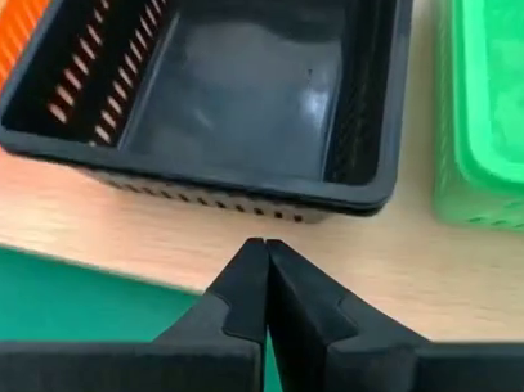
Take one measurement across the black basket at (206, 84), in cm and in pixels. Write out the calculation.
Physical span ≈ 11.6 cm
Edges: (4, 88), (403, 88)
Span in pixels = 403 − 4 = 399 px
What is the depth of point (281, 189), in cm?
10.6
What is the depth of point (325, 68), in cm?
18.5
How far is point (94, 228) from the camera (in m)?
0.171
